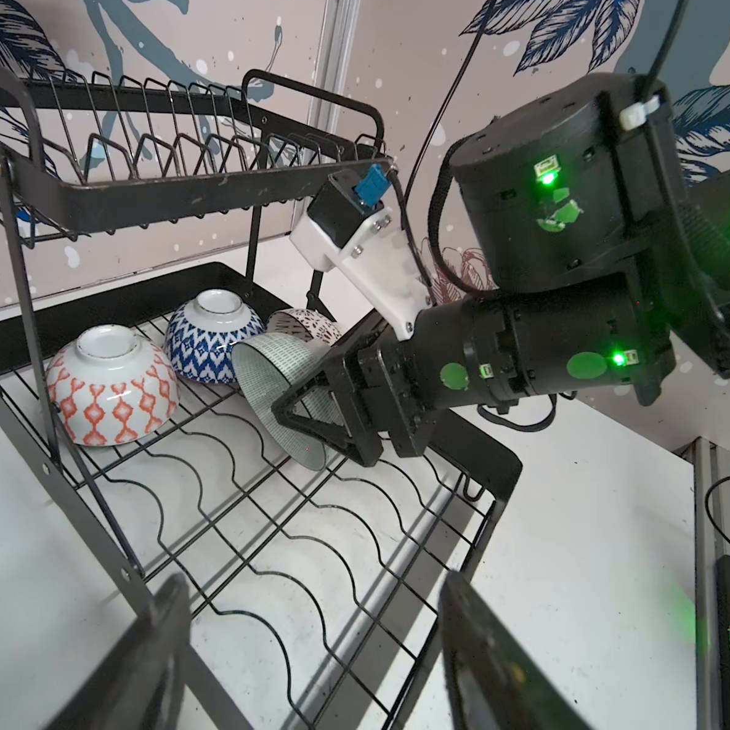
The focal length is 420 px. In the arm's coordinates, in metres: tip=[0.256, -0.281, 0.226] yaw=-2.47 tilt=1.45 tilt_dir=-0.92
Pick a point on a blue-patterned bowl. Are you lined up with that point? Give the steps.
Blue-patterned bowl: pixel (213, 320)
Where the gripper would land if lowered vertically: below the image
Offset right in the image ≈ -0.074 m
Offset up in the image ≈ 0.310 m
Image right, in the arm's axes = (cos(yaw), sin(yaw)) = (cos(-2.47), sin(-2.47)) = (-0.783, -0.622)
Image up, in the arm's axes = (-sin(yaw), cos(yaw)) = (0.622, -0.783)
Move = offset right · image right + offset up · image up = -0.074 · (-0.783, -0.622) + 0.310 · (0.622, -0.783) = (0.251, -0.197) m
Goal = tip + move = (0.256, -0.281) + (0.251, -0.197) = (0.507, -0.478) m
Length of the move = √(0.251² + (-0.197)²) = 0.319 m
Lined up (within 0.02 m)? 0.319 ≥ 0.02, so no
